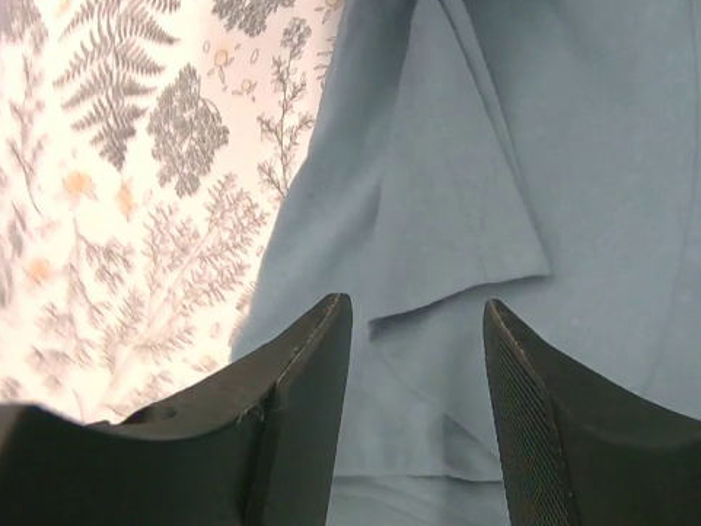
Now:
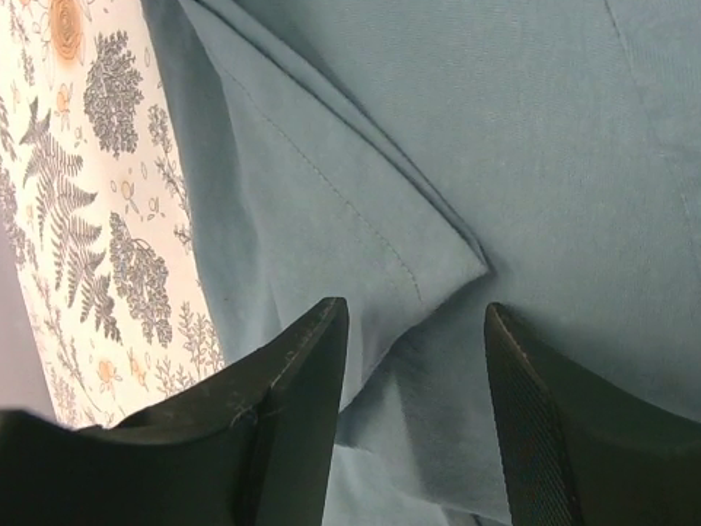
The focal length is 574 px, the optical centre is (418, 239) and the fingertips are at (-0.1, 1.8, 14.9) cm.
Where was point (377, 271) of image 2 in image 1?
[470, 238]
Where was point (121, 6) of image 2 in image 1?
out of view
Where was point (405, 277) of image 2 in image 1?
[491, 252]
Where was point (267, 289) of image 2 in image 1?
[361, 208]
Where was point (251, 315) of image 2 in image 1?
[324, 216]
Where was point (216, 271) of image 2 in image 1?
[317, 173]
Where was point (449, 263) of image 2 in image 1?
[531, 254]
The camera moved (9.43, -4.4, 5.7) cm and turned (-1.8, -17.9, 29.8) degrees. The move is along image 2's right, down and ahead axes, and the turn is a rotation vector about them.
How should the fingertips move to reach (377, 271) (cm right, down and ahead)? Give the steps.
Same point in image 1: (470, 238)
Lens distortion: small
With the camera's turn undone = (470, 238) rotated by (1.8, 17.9, -29.8) degrees = (641, 144)
Parallax in x = 641 − 377 = 264 px
Pixels from centre = 641 − 418 = 223 px
Depth = (focal length × move right − pixels from centre × move ahead) ÷ parallax = (574 × 9.43 − 223 × 5.7) ÷ 264 = (5412.82 − 1271.1) ÷ 264 = 4141.72 ÷ 264 = 15.7 cm
Right of the camera = (x − centre x) × depth ÷ focal length = (377 − 418) × 15.7 ÷ 574 = -1.1 cm
Down from the camera = (y − centre y) × depth ÷ focal length = (271 − 239) × 15.7 ÷ 574 = 0.9 cm
Offset = (right, down, depth) − fingertips = (-1.1, 0.9, 15.7) − (-0.1, 1.8, 14.9) = (-1.0, -0.9, 0.8) cm
Between the fingers? maybe
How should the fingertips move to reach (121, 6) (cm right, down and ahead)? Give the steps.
Same point in image 1: out of view, so can't triangulate
Depth ≈ 25.4 cm
Right of the camera ≈ -13.3 cm
Down from the camera ≈ -10.5 cm
Offset = (right, down, depth) − fingertips = (-13.3, -10.5, 25.4) − (-0.1, 1.8, 14.9) = (-13.2, -12.3, 10.5) cm
Between the fingers? no
